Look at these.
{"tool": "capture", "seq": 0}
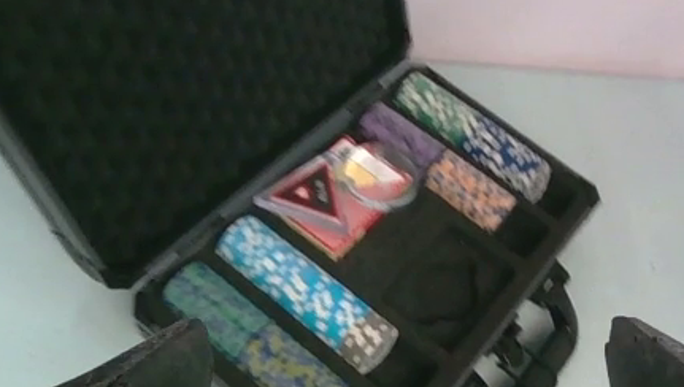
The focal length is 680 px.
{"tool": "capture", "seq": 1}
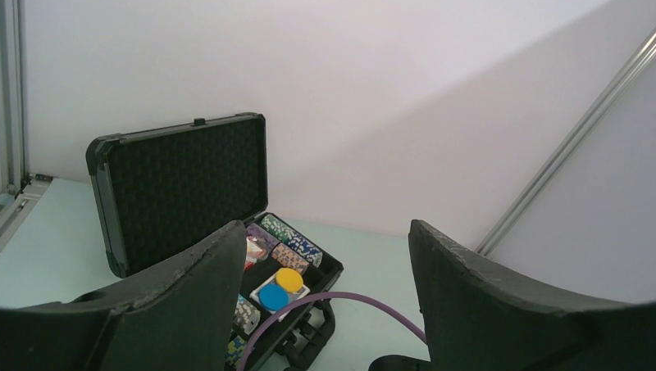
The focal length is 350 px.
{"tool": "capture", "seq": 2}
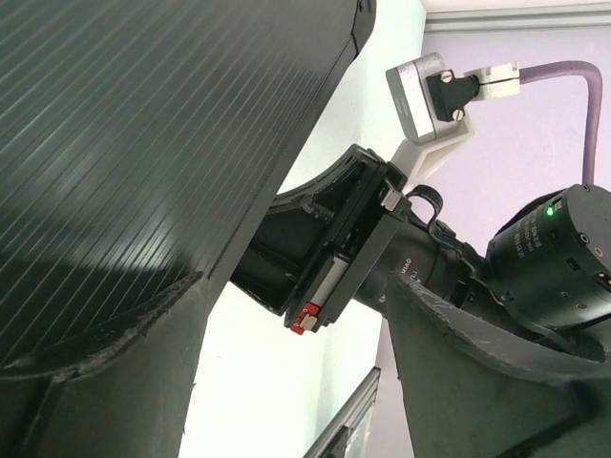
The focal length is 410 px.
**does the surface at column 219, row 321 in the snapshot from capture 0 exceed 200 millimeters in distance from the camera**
Yes

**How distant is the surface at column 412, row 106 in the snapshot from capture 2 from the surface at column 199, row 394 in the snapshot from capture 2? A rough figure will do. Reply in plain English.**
The estimated distance from the surface at column 412, row 106 in the snapshot from capture 2 to the surface at column 199, row 394 in the snapshot from capture 2 is 268 millimeters.

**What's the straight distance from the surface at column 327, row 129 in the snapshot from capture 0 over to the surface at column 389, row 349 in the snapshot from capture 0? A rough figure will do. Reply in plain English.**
The direct distance between the surface at column 327, row 129 in the snapshot from capture 0 and the surface at column 389, row 349 in the snapshot from capture 0 works out to 191 millimeters.

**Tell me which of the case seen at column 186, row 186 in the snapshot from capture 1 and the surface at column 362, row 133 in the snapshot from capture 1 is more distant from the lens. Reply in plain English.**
Depth comparison of the case seen at column 186, row 186 in the snapshot from capture 1 and the surface at column 362, row 133 in the snapshot from capture 1: the farther is the surface at column 362, row 133 in the snapshot from capture 1.

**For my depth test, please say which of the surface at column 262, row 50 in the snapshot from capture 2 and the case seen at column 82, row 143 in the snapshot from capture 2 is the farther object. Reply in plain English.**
Checking the surface at column 262, row 50 in the snapshot from capture 2 against the case seen at column 82, row 143 in the snapshot from capture 2, the farther from the camera turns out to be the surface at column 262, row 50 in the snapshot from capture 2.

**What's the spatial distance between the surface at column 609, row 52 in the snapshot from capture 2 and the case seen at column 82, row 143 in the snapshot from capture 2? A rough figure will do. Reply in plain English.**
The direct distance between the surface at column 609, row 52 in the snapshot from capture 2 and the case seen at column 82, row 143 in the snapshot from capture 2 works out to 844 millimeters.

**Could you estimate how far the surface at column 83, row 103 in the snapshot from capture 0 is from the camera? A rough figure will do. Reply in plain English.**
The surface at column 83, row 103 in the snapshot from capture 0 has a depth from the camera of 418 millimeters.

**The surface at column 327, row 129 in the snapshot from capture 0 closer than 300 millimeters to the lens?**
No

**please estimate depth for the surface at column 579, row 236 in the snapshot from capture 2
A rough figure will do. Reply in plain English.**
The z-distance from the camera to the surface at column 579, row 236 in the snapshot from capture 2 is 175 millimeters.

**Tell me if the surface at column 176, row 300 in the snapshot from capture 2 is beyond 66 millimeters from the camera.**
Yes

